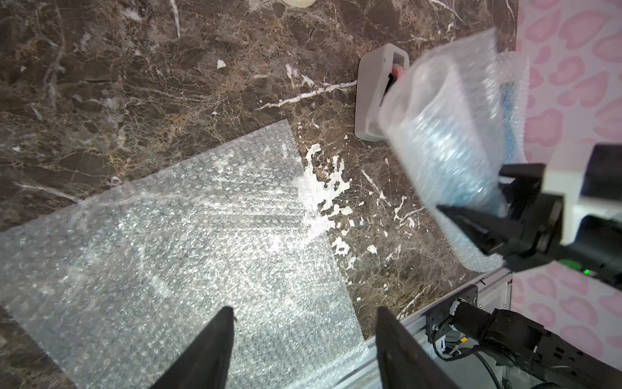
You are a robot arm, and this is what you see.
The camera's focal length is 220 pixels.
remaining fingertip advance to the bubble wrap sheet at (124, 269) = 4.0 inches
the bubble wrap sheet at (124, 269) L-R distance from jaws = 7.1 inches to the left
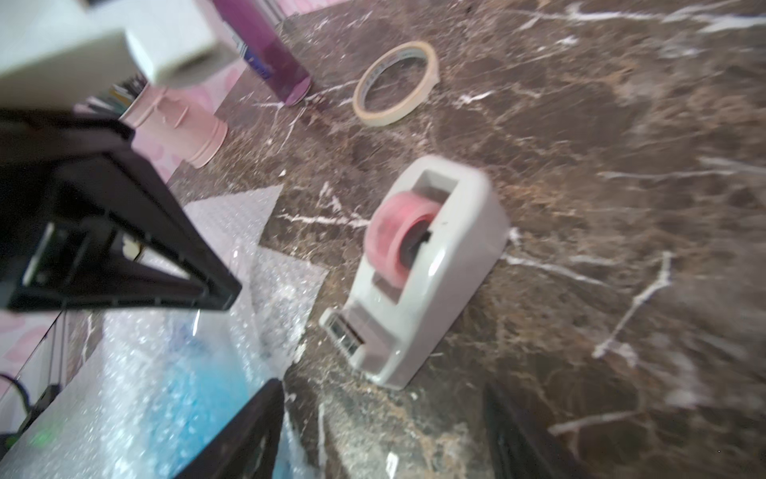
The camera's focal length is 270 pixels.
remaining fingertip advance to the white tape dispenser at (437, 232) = 2.1 inches
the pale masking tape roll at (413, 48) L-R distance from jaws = 1.2 inches to the right
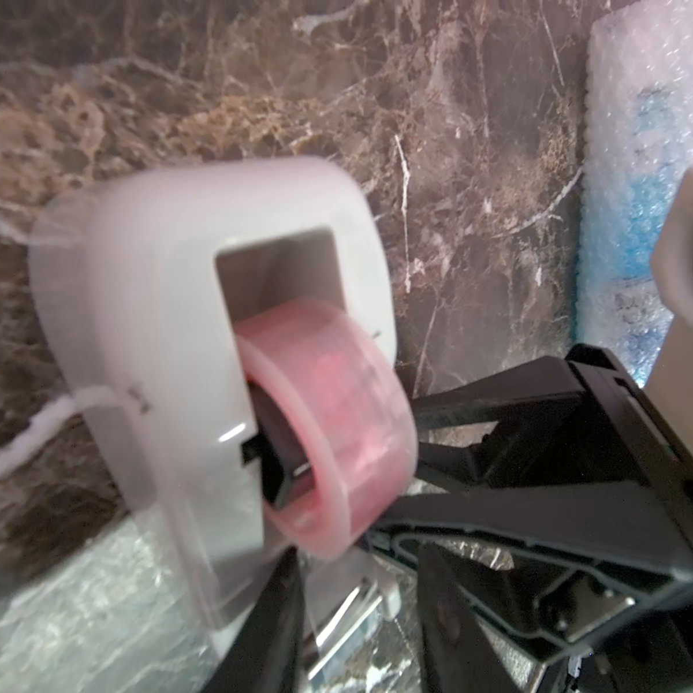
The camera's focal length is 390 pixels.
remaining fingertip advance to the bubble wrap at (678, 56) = 8.0 inches
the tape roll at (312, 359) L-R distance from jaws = 0.3 inches to the left
